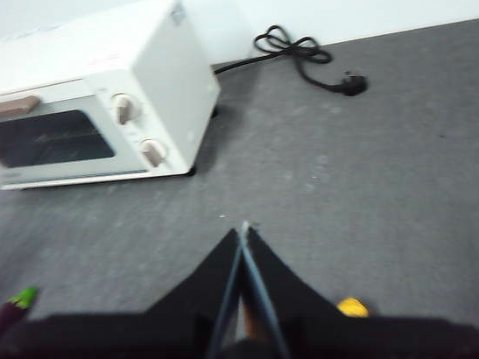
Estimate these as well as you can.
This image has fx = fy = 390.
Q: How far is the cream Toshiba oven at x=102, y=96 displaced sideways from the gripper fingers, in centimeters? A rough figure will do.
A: 17 left
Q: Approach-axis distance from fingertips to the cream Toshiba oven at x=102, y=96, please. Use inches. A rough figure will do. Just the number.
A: 14
